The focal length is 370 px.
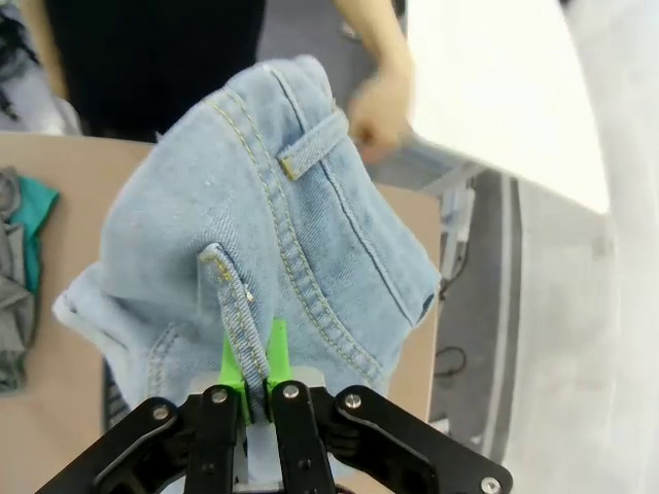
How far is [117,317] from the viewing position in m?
0.156

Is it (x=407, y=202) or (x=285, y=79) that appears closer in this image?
(x=285, y=79)

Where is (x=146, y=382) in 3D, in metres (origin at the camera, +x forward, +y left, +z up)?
(0.150, 0.083, -0.058)

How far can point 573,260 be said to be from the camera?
1269 mm

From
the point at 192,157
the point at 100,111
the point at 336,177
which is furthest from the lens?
the point at 100,111

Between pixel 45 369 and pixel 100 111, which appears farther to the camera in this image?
pixel 100 111

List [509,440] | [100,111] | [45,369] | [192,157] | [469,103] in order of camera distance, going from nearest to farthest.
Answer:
[192,157] → [45,369] → [100,111] → [469,103] → [509,440]

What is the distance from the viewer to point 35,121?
1.141 m

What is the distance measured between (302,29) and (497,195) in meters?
1.214

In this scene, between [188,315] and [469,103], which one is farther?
[469,103]

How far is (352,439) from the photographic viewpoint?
9.6 centimetres

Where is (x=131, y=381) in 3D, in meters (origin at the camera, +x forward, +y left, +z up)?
(0.156, 0.096, -0.061)

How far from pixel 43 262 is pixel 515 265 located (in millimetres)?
1720

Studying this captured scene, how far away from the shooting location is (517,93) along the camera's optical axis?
0.681 metres

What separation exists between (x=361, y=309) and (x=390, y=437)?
79mm

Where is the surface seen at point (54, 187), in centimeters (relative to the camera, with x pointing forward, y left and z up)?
(40.9, 37.8, 9.3)

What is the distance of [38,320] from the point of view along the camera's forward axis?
37.8 cm

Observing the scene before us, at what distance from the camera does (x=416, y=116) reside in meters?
0.585

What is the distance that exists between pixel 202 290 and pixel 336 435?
0.071 metres

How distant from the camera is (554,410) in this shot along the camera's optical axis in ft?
4.015

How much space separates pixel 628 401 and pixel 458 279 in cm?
89.5

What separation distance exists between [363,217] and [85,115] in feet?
1.903

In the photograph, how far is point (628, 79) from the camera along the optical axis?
3.228 ft
